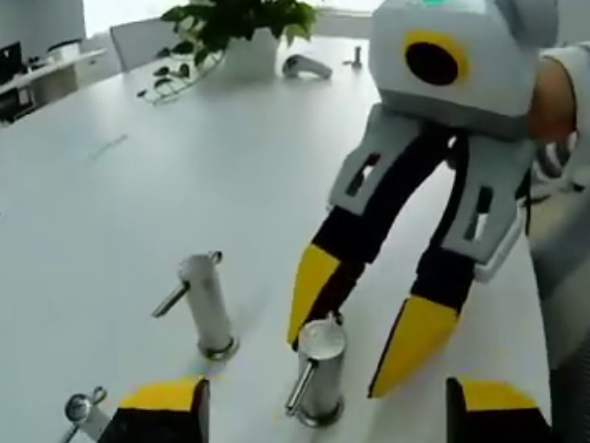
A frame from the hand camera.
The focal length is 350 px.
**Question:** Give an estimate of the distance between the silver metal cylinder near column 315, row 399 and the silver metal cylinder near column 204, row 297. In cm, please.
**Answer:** Roughly 7.4 centimeters.

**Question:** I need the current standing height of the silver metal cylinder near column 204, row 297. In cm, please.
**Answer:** It's 6.7 centimeters tall.

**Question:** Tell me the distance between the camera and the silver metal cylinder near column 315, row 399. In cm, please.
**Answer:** It's roughly 15.0 centimeters from the lens.

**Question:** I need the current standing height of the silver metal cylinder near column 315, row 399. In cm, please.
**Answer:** It stands 6.6 centimeters high.

